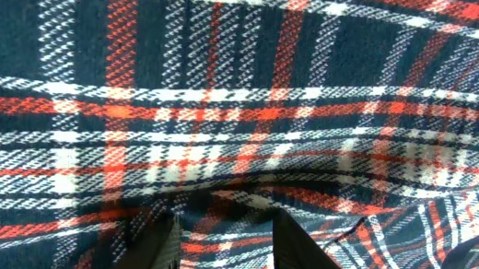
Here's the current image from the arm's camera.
To center the plaid garment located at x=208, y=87 on the gripper's axis, what sideways and vertical motion is required? Measure in mm. Left 4 millimeters / up 47 millimeters
